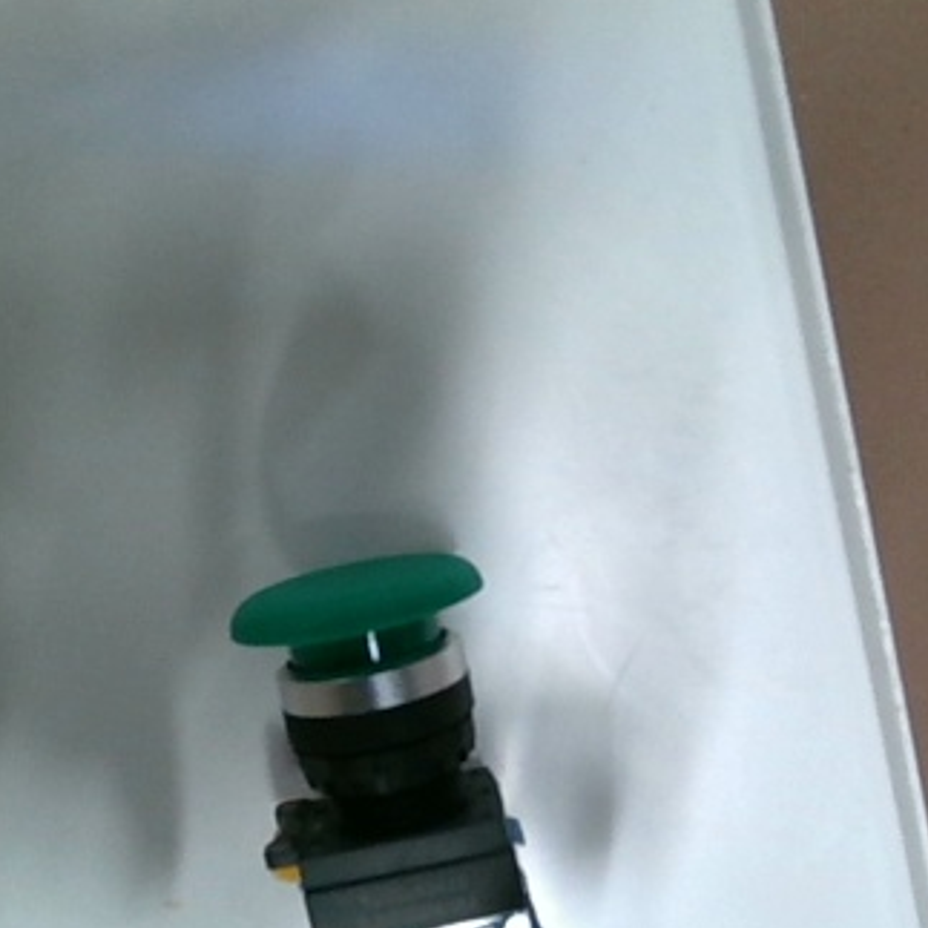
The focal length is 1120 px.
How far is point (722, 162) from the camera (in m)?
0.20
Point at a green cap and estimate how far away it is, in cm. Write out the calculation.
Position in the image: (363, 616)
Edges: (241, 643), (471, 593)
Size in the image = sqrt((471 - 241)^2 + (643 - 593)^2) = 235 px
Actual size ≈ 3.7 cm
Distance = focal length * actual size / size in the image = 1120 * 3.7 / 235 = 17.6 cm
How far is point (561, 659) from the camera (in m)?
0.20
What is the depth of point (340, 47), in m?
0.18
